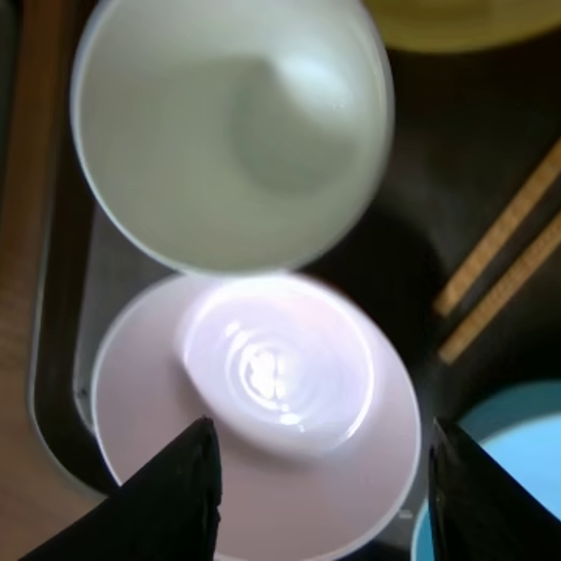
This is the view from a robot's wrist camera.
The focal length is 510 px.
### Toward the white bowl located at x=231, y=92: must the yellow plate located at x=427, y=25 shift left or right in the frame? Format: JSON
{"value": "left"}

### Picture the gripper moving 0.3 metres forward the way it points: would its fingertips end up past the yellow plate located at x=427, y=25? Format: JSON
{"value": true}

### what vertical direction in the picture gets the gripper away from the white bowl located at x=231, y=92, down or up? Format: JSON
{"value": "down"}

